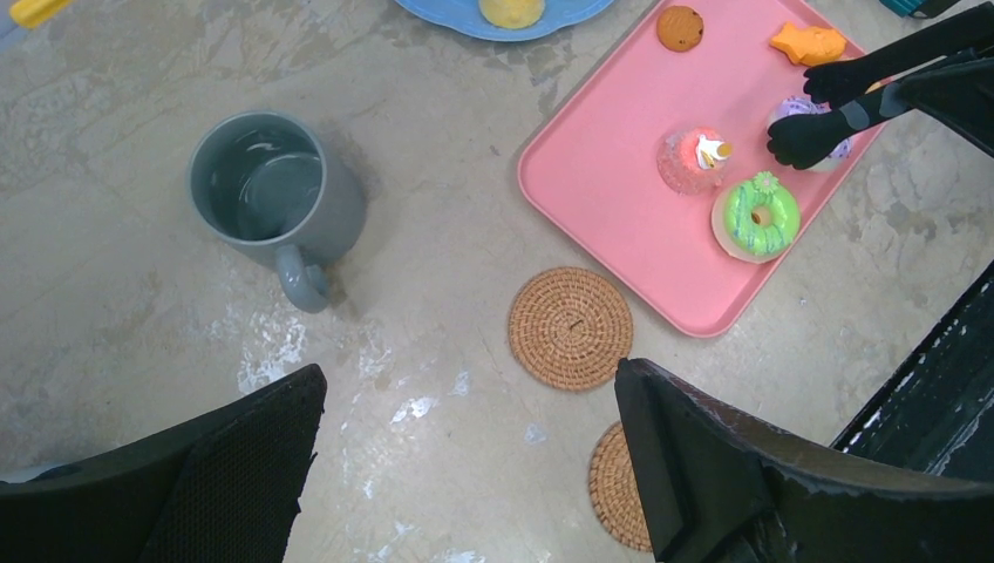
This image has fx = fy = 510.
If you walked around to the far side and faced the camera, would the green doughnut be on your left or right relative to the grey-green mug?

Left.

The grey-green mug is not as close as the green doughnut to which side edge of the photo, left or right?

Right.

